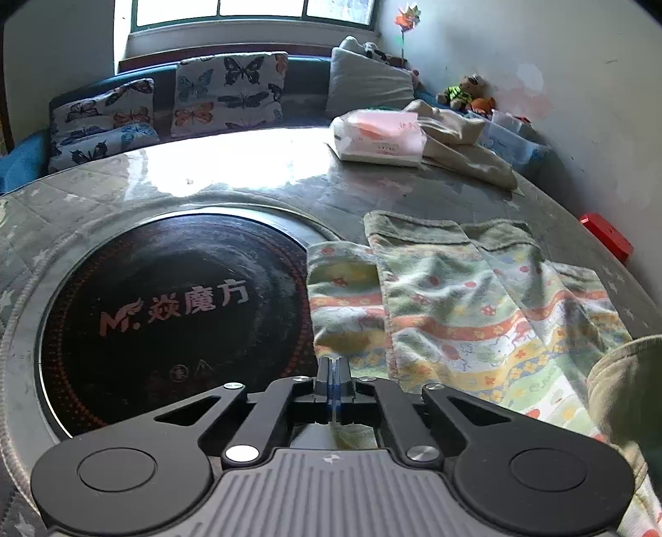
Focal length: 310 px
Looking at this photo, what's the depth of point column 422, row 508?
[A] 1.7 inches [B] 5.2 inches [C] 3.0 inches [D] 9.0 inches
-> A
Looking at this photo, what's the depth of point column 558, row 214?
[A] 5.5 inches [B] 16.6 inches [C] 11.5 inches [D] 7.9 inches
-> B
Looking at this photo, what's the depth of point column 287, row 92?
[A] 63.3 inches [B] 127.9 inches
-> A
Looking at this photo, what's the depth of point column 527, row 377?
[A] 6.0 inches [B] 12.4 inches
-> A
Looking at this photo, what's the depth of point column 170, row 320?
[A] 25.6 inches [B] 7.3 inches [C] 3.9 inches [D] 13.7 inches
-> B
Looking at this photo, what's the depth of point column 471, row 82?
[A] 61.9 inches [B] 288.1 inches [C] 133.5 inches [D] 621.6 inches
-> A
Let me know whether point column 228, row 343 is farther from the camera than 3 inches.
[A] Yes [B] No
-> A
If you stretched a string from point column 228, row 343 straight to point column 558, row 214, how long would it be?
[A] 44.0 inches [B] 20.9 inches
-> B
